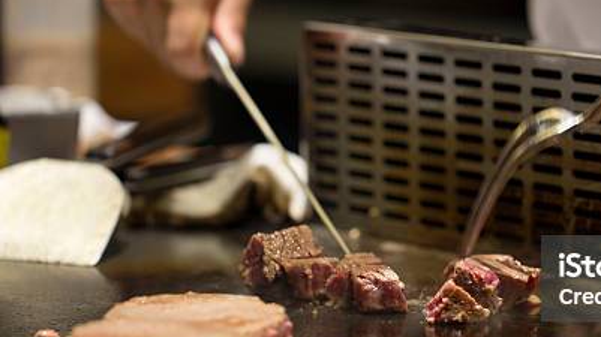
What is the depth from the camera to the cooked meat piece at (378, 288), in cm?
144.7
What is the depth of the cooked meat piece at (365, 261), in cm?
147.1
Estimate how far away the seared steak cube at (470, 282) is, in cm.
144.2
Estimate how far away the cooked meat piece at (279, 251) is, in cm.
149.2
